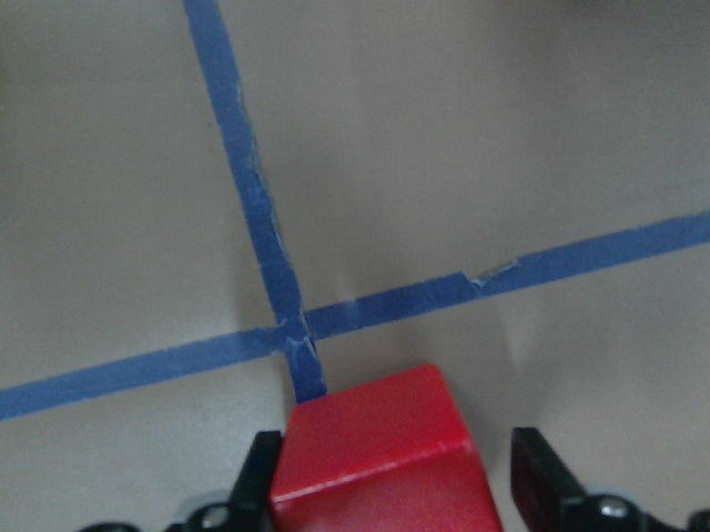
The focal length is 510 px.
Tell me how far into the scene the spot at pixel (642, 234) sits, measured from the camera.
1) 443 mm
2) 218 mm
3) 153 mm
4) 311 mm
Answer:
3) 153 mm
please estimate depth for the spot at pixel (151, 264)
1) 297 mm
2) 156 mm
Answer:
2) 156 mm
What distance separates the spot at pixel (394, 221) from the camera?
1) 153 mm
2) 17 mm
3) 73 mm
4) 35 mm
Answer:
1) 153 mm
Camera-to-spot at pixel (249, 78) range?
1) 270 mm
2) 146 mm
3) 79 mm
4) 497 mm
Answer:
2) 146 mm
